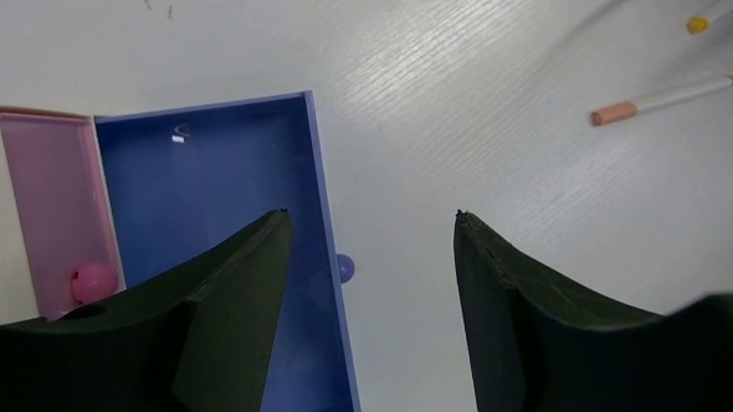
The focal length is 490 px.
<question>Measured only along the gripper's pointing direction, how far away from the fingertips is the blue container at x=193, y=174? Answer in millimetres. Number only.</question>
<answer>123</answer>
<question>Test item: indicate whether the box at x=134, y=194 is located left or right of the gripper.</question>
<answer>left</answer>
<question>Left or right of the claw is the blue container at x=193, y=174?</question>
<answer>left</answer>
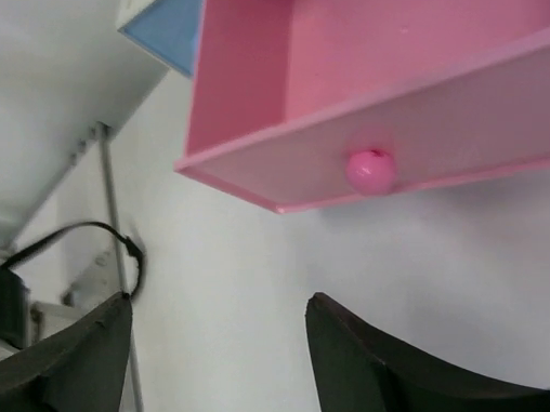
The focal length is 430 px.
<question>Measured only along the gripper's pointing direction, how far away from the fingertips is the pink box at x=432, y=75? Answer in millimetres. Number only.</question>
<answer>27</answer>
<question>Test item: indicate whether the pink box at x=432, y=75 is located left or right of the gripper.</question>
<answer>right</answer>
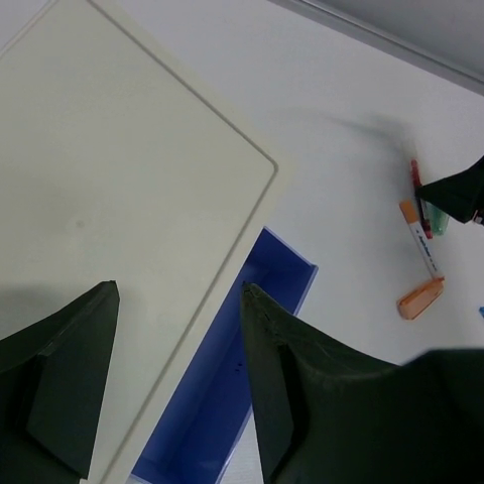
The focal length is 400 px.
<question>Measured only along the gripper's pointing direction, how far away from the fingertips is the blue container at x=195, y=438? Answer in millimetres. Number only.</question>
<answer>11</answer>
